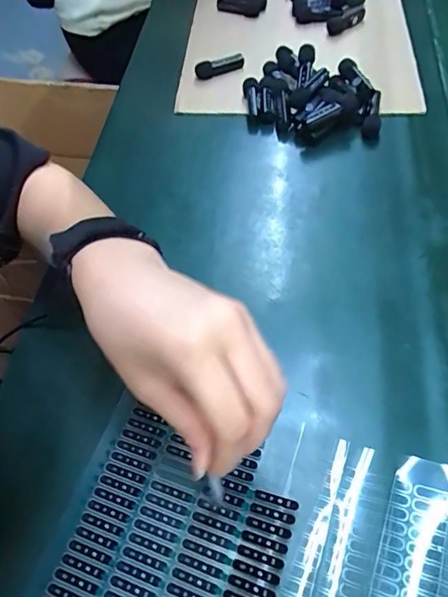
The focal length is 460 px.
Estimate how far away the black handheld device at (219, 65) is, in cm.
59.8
